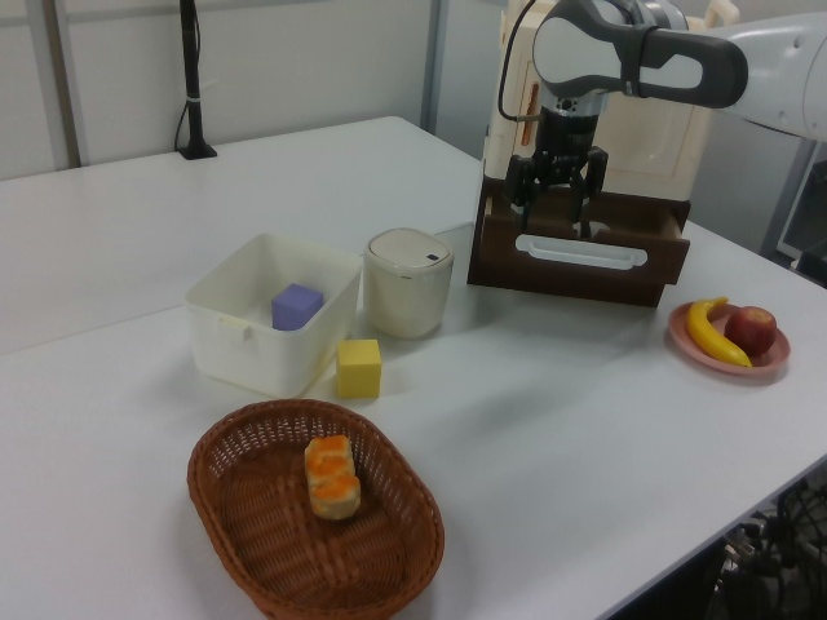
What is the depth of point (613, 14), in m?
0.815
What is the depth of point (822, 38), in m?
0.655
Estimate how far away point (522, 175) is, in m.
1.021
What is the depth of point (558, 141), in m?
0.998
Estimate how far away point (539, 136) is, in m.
1.018
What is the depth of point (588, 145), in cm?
101.0
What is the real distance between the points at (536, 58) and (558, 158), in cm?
20.7
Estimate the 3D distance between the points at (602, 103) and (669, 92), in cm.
24.1
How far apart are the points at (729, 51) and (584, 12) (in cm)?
16.9
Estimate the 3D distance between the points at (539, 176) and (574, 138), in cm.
7.3
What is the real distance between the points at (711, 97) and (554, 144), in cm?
30.4
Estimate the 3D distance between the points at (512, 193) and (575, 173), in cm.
8.9
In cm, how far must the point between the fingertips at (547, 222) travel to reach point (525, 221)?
4.8
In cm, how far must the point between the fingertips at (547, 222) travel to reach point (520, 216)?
5.6
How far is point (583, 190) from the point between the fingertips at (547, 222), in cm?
6.6
